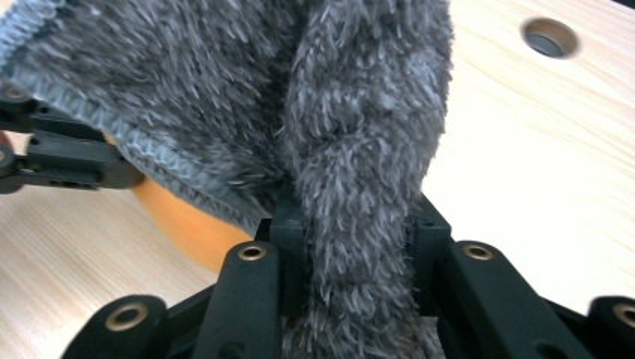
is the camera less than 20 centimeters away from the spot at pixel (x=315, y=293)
Yes.
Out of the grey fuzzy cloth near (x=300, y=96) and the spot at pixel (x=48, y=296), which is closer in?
That would be the grey fuzzy cloth near (x=300, y=96).
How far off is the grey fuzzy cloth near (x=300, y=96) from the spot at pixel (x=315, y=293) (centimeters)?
My estimate is 4.8 centimeters.
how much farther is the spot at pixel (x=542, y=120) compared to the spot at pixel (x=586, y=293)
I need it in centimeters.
5.1 centimeters.
